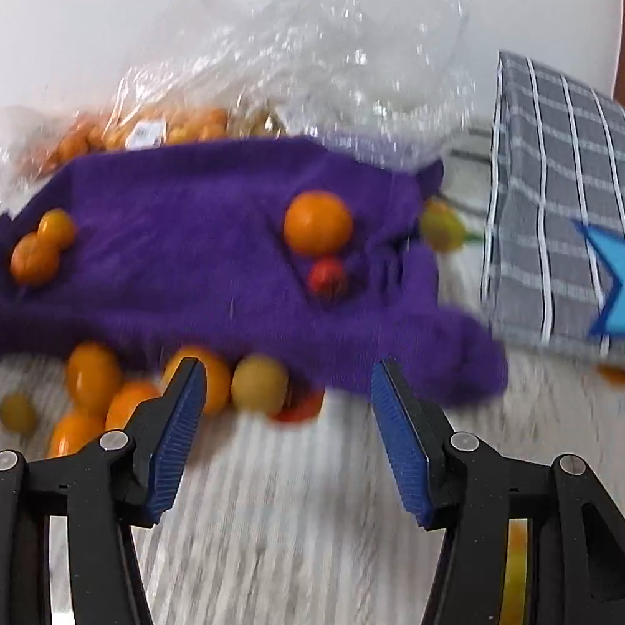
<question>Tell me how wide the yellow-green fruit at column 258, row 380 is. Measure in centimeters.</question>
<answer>2.6 centimeters</answer>
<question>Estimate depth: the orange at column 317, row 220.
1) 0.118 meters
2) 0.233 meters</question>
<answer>2) 0.233 meters</answer>
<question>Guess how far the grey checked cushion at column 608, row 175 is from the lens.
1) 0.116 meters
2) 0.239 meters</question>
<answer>2) 0.239 meters</answer>
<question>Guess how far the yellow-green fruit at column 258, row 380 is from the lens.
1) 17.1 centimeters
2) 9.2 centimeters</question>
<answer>1) 17.1 centimeters</answer>
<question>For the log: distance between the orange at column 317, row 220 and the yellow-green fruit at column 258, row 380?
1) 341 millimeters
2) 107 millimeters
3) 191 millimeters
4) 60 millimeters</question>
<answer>2) 107 millimeters</answer>
